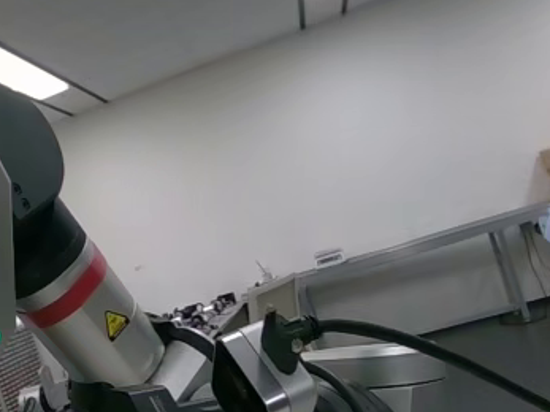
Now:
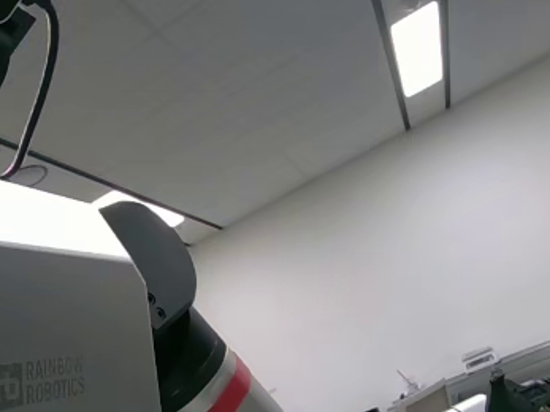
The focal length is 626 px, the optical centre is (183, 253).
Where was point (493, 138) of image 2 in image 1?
[378, 52]
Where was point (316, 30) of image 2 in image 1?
out of view
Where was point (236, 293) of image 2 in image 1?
[114, 171]
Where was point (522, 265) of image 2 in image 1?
[381, 177]
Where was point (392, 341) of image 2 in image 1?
[255, 234]
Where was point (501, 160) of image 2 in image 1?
[381, 75]
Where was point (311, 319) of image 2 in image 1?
[183, 204]
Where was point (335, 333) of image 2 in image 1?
[204, 220]
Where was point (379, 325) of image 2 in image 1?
[246, 218]
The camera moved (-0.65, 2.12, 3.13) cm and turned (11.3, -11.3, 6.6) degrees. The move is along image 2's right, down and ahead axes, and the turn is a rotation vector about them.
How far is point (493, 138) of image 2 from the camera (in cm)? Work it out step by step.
Match in image 1: (378, 52)
Lens distortion: small
Without the rotation = (378, 52) rotated by (-11.3, 11.3, -6.6) degrees = (492, 143)
Shift in y = 143 - 138 = 5 px, too small to triangulate
Depth ≈ 491.4 cm
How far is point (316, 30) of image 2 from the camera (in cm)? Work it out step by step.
Match in image 1: out of view, so can't triangulate
Depth ≈ 328.3 cm
